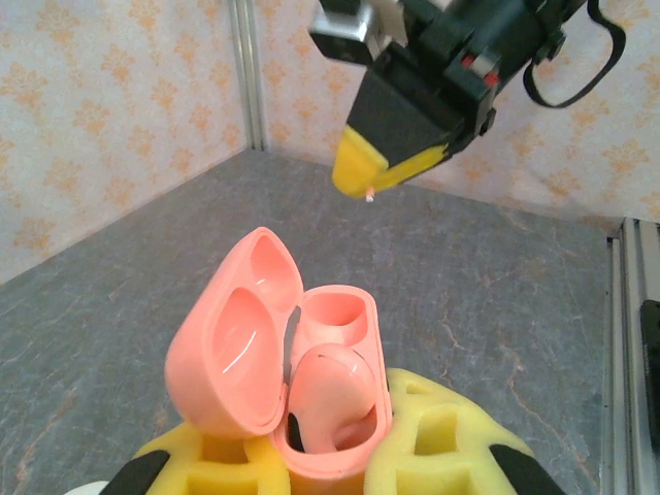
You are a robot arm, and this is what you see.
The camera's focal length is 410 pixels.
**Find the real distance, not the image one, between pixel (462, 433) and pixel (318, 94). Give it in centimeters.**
About 81.8 cm.

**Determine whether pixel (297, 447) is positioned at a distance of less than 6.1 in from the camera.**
Yes.

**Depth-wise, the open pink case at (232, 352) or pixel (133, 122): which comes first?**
The open pink case at (232, 352).

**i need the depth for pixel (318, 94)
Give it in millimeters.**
About 808 mm.

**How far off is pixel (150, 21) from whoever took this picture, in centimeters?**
About 64.5 cm.

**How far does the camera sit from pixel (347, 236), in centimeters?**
About 61.6 cm.

